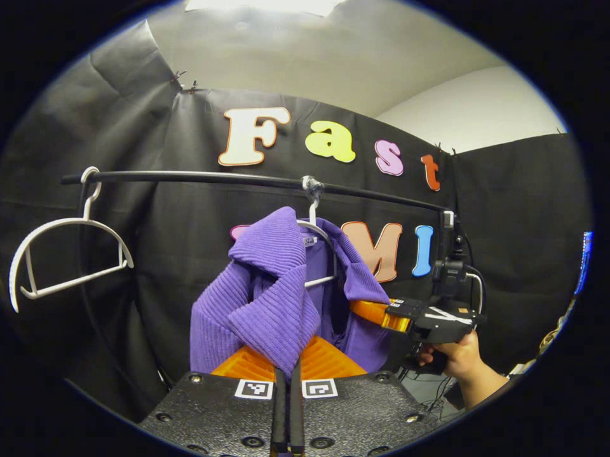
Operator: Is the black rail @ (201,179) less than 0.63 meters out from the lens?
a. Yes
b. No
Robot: a.
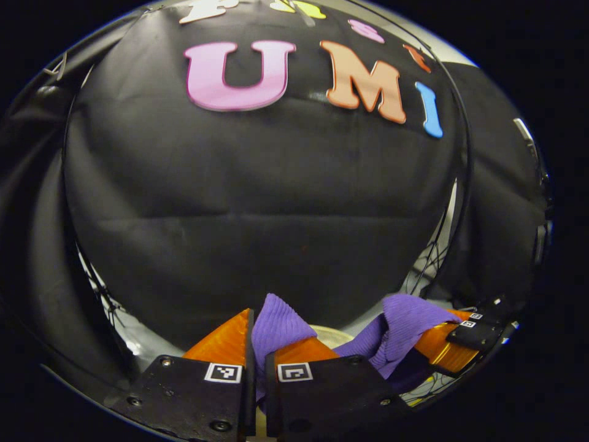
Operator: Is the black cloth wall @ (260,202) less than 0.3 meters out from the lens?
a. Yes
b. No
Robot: b.
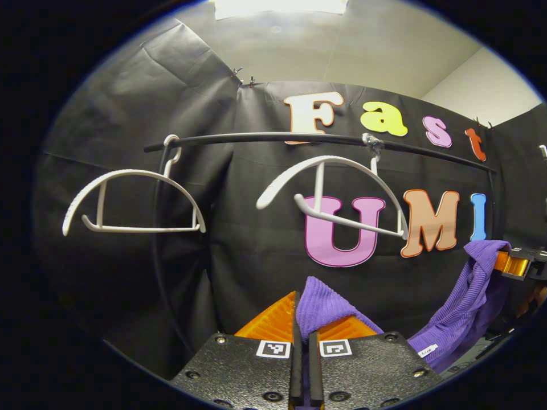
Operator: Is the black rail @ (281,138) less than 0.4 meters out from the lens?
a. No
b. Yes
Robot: b.
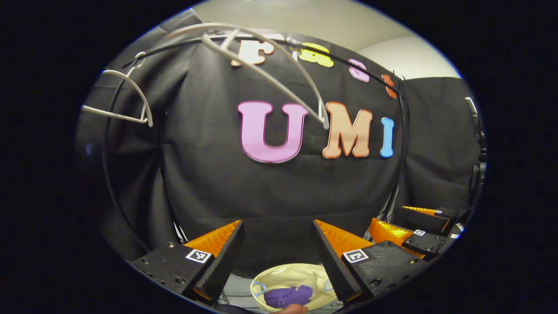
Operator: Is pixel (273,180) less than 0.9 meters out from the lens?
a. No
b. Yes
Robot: b.
